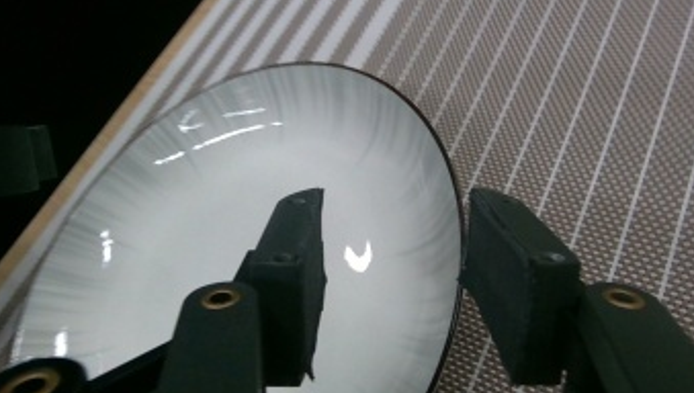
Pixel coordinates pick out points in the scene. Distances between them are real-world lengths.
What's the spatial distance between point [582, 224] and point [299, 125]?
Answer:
About 11.9 centimetres apart.
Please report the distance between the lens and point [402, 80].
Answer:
Maybe 20.2 centimetres.
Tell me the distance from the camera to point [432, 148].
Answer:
Around 13.9 centimetres.
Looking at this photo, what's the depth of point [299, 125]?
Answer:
Point [299, 125] sits about 19.7 centimetres away.
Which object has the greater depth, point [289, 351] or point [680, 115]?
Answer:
It's point [680, 115].
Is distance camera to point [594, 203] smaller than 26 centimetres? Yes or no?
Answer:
Yes
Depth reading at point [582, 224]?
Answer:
It's roughly 13.9 centimetres from the lens.
